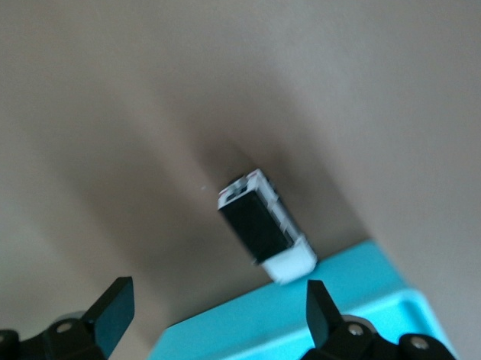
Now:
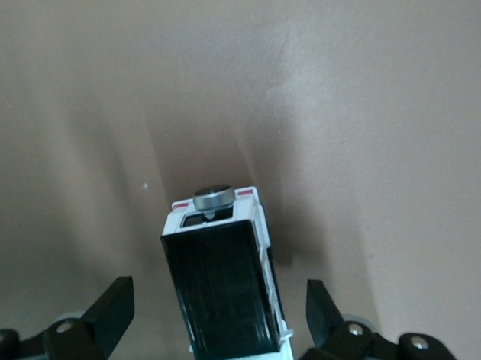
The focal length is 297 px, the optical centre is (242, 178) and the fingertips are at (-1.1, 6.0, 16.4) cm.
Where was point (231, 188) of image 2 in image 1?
[245, 174]
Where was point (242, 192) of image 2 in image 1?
[251, 175]
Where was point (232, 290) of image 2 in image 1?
[258, 225]
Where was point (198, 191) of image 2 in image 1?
[230, 182]
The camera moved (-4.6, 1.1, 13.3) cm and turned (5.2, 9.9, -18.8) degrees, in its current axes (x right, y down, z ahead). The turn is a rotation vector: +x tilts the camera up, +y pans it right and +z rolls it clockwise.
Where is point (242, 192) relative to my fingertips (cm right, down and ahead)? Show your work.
In image 1: (251, 175)
Lens distortion: small
Without the rotation = (251, 175) rotated by (-5.2, -9.9, 18.8) degrees = (196, 196)
Disparity in x = 196 - 242 = -46 px
Pixels from centre = 196 - 242 = -46 px
Depth = (focal length · move right - pixels from centre · move ahead) / disparity = (297 · (-4.6) - (-46) · 13.3) / (-46) = (-1366.2 - (-611.8)) / (-46) = -754.4 / (-46) = 16.4 cm
Right of the camera = (x - centre x) · depth / focal length = (242 - 242) · 16.4 / 297 = 0.0 cm
Down from the camera = (y - centre y) · depth / focal length = (192 - 178) · 16.4 / 297 = 0.8 cm
Offset = (right, down, depth) - fingertips = (0.0, 0.8, 16.4) - (-1.1, 6.0, 16.4) = (1.1, -5.2, 0.0) cm
Between the fingers? no
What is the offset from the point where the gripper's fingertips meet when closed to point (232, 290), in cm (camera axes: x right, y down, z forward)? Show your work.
In image 1: (258, 225)
Lens distortion: small
Without the rotation = (258, 225) rotated by (-5.2, -9.9, 18.8) degrees = (186, 248)
Disparity in x = 186 - 232 = -46 px
Pixels from centre = 186 - 242 = -56 px
Depth = (focal length · move right - pixels from centre · move ahead) / disparity = (297 · (-4.6) - (-56) · 13.3) / (-46) = (-1366.2 - (-744.8)) / (-46) = -621.4 / (-46) = 13.5 cm
Right of the camera = (x - centre x) · depth / focal length = (232 - 242) · 13.5 / 297 = -0.5 cm
Down from the camera = (y - centre y) · depth / focal length = (290 - 178) · 13.5 / 297 = 5.1 cm
Offset = (right, down, depth) - fingertips = (-0.5, 5.1, 13.5) - (-1.1, 6.0, 16.4) = (0.6, -0.9, -2.9) cm
Between the fingers? maybe
